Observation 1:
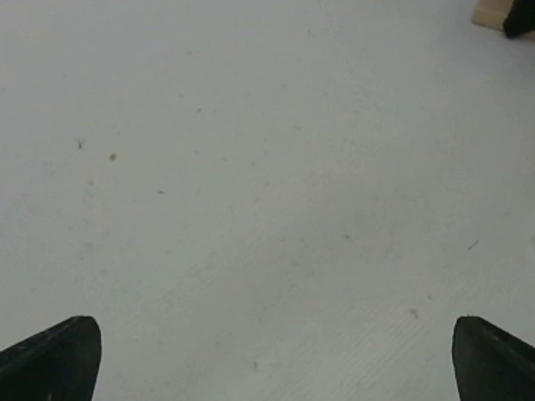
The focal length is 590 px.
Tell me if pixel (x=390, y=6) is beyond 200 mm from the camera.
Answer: Yep
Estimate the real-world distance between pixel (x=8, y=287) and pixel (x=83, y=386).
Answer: 267 mm
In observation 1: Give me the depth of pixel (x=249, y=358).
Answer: 344 mm
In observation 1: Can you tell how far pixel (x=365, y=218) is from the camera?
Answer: 389 mm
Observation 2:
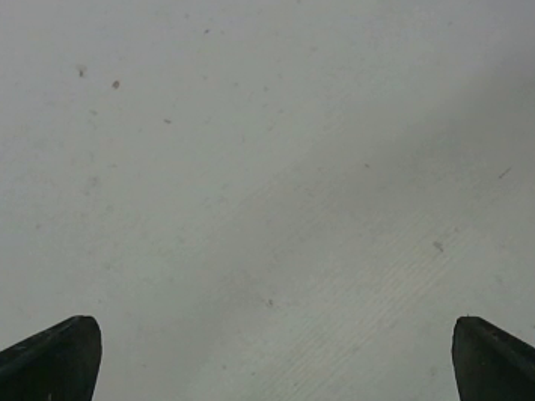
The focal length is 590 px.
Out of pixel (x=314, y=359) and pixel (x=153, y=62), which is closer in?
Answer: Pixel (x=314, y=359)
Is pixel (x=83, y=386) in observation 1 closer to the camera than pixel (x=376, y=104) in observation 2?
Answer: Yep
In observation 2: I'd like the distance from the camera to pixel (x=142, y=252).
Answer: 348 mm
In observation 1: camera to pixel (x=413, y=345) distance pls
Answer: 341 mm
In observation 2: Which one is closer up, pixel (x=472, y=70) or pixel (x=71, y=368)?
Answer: Pixel (x=71, y=368)
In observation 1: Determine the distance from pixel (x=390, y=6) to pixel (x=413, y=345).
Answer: 286 mm
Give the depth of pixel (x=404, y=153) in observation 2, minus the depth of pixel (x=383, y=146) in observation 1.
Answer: -57 mm
